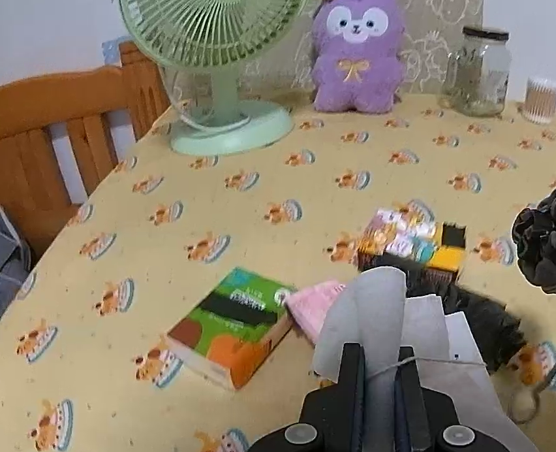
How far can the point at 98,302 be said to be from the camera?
29.4 centimetres

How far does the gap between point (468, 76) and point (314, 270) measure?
1.420ft

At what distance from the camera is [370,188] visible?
1.275 feet

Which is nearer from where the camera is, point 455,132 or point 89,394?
point 89,394

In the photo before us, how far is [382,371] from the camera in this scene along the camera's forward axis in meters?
0.10

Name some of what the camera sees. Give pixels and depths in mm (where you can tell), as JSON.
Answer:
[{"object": "colourful small box", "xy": [414, 244], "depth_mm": 267}, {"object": "wooden chair", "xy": [16, 143]}, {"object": "green tissue pack", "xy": [232, 325], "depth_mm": 227}, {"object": "green fan", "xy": [215, 11], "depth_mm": 365}, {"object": "pink pack", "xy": [314, 306], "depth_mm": 232}, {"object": "white cloth pouch", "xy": [370, 311], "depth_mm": 114}]

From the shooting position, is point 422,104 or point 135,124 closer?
point 422,104

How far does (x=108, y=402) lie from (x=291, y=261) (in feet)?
0.56

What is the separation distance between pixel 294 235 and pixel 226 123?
25.0cm

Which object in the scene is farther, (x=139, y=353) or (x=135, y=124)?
(x=135, y=124)

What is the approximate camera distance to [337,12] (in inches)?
21.46

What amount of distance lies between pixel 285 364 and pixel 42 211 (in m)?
0.85

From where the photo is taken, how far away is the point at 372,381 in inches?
3.89

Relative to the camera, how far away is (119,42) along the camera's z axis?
0.65 metres

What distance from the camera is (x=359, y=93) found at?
0.56 metres

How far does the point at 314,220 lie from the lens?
35.1cm

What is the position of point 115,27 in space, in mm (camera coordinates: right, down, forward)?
(-320, -360, 639)

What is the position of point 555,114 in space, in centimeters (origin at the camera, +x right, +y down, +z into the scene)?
(47.4, -21.0, 56.7)
